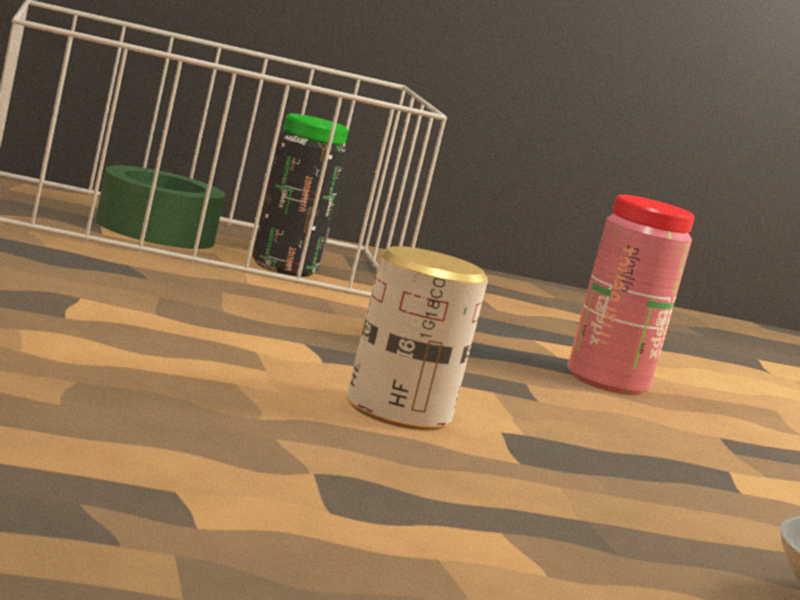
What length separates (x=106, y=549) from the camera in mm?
844

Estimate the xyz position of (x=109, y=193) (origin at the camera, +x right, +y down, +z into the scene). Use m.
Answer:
(-0.261, -0.096, 1.591)

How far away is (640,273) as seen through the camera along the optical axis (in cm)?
141.3

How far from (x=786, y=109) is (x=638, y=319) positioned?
22.30 inches

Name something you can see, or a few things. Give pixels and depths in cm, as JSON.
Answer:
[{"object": "can", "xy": [416, 338], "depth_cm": 116.5}]

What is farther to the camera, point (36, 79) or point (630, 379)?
point (36, 79)

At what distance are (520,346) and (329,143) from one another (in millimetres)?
241

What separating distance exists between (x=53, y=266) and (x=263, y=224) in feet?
0.799

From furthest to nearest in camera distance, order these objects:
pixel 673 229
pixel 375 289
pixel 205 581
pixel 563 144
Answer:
pixel 563 144 > pixel 673 229 > pixel 375 289 > pixel 205 581

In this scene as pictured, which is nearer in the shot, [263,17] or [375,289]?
[375,289]

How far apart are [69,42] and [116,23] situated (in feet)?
0.736

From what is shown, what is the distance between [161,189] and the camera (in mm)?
1577

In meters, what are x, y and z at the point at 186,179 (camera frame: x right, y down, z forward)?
(-0.201, -0.113, 1.664)

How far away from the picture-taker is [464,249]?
1856 millimetres

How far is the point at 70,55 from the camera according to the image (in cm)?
172.3

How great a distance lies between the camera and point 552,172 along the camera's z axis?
1.856m

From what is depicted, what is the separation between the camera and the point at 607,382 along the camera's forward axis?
1.431 meters

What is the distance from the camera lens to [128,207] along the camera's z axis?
5.174 ft
